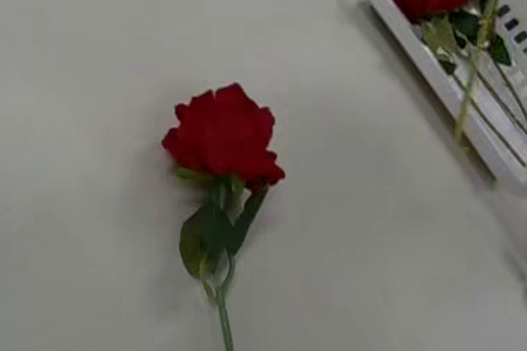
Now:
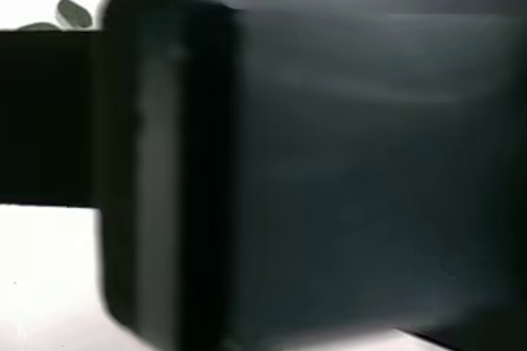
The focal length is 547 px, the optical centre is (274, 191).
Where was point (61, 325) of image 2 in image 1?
hidden
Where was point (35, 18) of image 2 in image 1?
out of view
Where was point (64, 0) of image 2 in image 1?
out of view
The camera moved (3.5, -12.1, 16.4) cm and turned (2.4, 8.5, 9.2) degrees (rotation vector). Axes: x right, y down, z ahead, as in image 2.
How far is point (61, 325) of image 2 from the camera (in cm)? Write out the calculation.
In image 1: hidden, so can't triangulate
Depth by eye ≈ 33.2 cm
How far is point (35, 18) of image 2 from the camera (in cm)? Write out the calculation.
In image 1: out of view, so can't triangulate
Depth by eye ≈ 48.4 cm
